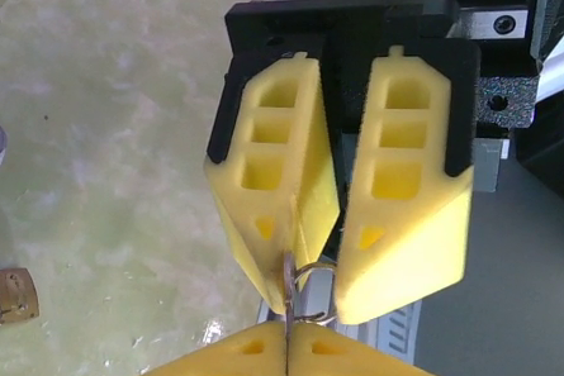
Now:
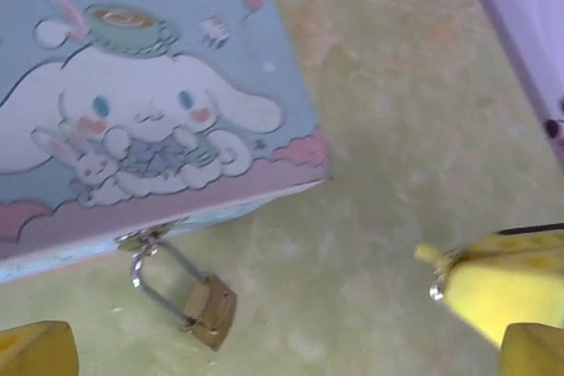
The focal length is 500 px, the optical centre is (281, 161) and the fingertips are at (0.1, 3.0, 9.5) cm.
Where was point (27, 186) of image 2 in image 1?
out of view
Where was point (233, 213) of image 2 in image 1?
out of view
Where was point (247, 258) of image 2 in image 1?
[16, 233]
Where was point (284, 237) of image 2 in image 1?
[37, 194]
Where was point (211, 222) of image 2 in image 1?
out of view
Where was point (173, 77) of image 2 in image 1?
out of view
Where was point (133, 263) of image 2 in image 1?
out of view
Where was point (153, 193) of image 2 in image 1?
out of view
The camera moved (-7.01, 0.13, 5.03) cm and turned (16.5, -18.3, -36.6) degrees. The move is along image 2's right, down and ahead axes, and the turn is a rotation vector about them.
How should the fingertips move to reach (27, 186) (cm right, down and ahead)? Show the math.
Same point in image 1: out of view, so can't triangulate
Depth ≈ 15.5 cm
Right of the camera = (x - centre x) × depth / focal length = (27 - 281) × 15.5 / 500 = -7.9 cm
Down from the camera = (y - centre y) × depth / focal length = (186 - 161) × 15.5 / 500 = 0.8 cm
From the fingertips = (right, down, depth) - fingertips = (-7.9, 0.8, 15.5) - (0.1, 3.0, 9.5) = (-8.0, -2.2, 6.0) cm
Would closing now pinch that exact spot? no
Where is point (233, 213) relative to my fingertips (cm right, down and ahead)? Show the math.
Same point in image 1: out of view, so can't triangulate
Depth ≈ 24.8 cm
Right of the camera = (x - centre x) × depth / focal length = (233 - 281) × 24.8 / 500 = -2.4 cm
Down from the camera = (y - centre y) × depth / focal length = (213 - 161) × 24.8 / 500 = 2.6 cm
From the fingertips = (right, down, depth) - fingertips = (-2.4, 2.6, 24.8) - (0.1, 3.0, 9.5) = (-2.5, -0.4, 15.3) cm
Would closing now pinch that exact spot? no
